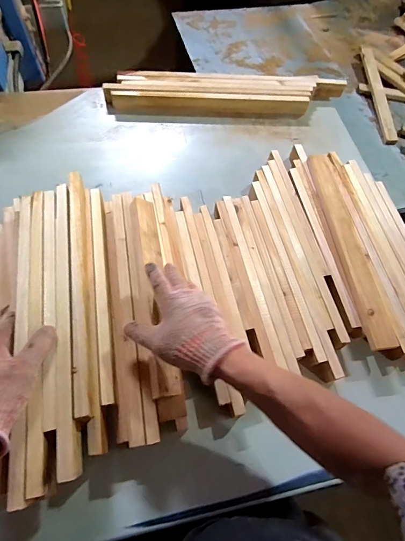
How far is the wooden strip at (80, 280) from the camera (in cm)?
47.6
